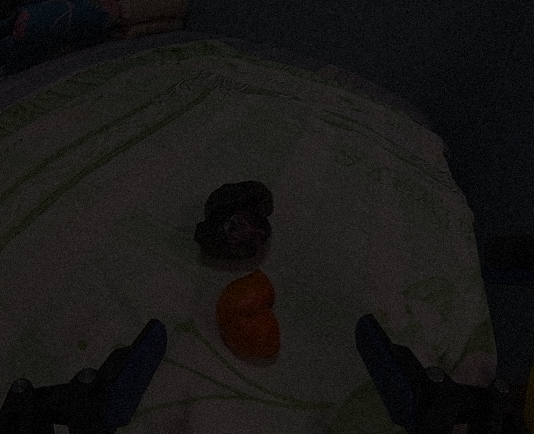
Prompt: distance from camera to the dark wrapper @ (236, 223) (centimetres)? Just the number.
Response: 22.7

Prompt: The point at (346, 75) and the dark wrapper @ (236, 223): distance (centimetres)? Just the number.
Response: 130.7

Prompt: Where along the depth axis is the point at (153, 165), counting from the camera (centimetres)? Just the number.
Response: 33.4

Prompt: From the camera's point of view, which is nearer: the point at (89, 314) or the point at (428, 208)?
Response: point at (89, 314)

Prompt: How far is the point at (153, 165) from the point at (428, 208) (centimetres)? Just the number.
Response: 46.2

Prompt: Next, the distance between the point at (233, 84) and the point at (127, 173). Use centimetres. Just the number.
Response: 42.2

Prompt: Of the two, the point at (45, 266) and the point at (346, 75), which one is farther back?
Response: point at (346, 75)

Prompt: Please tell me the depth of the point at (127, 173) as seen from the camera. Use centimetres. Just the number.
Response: 31.0

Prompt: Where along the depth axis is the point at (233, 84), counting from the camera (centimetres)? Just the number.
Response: 61.1

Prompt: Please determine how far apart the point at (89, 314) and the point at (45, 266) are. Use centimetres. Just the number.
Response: 7.7

